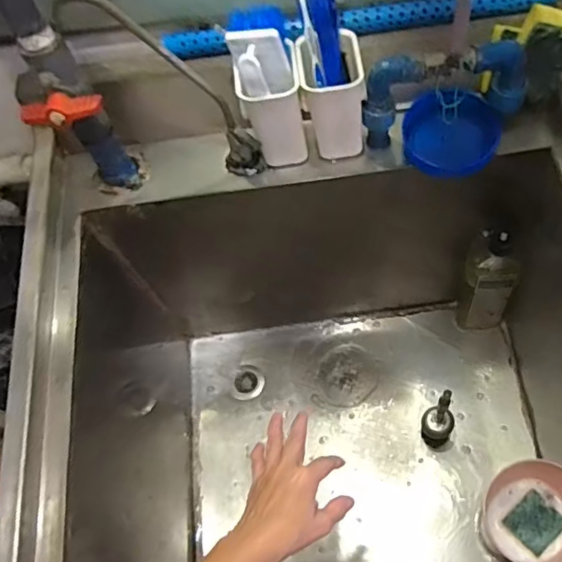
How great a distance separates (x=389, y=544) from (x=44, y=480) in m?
0.554

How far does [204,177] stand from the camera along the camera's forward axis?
0.795m

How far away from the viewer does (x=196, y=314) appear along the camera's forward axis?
1.140m

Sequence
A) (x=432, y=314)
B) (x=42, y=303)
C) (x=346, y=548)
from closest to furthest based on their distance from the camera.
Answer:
(x=42, y=303), (x=346, y=548), (x=432, y=314)

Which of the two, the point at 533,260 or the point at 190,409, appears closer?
the point at 533,260

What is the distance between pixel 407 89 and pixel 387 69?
0.041 meters

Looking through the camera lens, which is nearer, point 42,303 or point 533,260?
point 42,303

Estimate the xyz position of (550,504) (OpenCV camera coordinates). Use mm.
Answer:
(410, 337, 706)

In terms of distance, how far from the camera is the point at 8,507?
567mm

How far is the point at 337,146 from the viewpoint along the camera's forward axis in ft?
2.485

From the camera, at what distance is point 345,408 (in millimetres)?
984

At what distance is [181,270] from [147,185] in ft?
1.019

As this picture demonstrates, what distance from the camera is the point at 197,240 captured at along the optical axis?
3.564 ft

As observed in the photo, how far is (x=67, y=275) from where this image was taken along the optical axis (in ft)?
2.461

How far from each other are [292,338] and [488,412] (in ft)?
1.346

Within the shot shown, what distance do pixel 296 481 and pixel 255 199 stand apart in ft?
2.280

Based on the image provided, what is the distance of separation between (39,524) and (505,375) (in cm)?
78.9

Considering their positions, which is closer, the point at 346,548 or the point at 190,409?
the point at 346,548

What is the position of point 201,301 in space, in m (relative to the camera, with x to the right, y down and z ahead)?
(-0.149, 0.053, 1.128)

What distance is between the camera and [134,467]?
3.251ft

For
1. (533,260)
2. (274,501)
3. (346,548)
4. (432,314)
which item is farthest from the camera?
(432,314)

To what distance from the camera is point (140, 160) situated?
0.819 meters

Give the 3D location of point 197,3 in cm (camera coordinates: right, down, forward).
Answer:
(-9.1, -33.2, 78.5)
